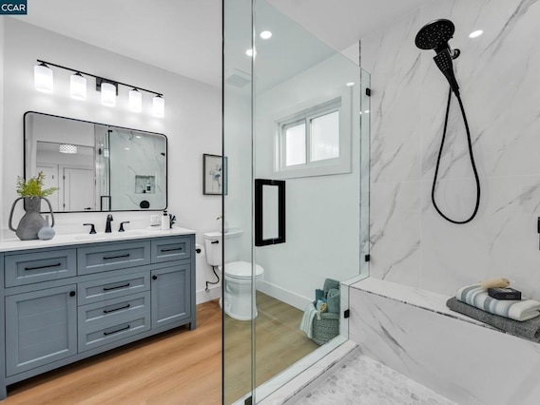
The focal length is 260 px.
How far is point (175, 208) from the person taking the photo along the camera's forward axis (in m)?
2.72

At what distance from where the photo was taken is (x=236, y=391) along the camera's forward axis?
115cm

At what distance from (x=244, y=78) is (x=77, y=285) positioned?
176 cm

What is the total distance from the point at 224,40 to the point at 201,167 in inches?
77.3

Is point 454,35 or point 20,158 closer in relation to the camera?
point 454,35

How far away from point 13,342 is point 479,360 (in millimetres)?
2532

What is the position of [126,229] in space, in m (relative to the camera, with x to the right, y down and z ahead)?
(-1.34, 0.25, 2.40)

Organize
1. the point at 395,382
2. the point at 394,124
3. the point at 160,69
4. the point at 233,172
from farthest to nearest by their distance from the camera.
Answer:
the point at 160,69 → the point at 394,124 → the point at 395,382 → the point at 233,172

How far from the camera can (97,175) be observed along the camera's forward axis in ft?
7.42

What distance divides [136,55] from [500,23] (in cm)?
272

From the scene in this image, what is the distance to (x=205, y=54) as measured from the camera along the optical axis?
2.38m

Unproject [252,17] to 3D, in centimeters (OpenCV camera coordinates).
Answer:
(-8, -86, 119)

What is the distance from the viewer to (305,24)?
1.87 m

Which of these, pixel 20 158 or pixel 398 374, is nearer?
pixel 398 374

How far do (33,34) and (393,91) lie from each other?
2.74m

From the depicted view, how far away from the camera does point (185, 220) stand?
279 centimetres

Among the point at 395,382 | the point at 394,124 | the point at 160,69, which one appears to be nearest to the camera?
the point at 395,382

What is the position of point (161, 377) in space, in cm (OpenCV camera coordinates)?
(-72, 115, 169)

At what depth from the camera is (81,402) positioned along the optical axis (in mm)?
1486

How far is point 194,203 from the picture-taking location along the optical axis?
287 cm

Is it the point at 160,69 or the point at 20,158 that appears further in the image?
the point at 160,69

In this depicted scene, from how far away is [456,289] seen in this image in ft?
4.95

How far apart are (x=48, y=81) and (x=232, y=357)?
93.9 inches
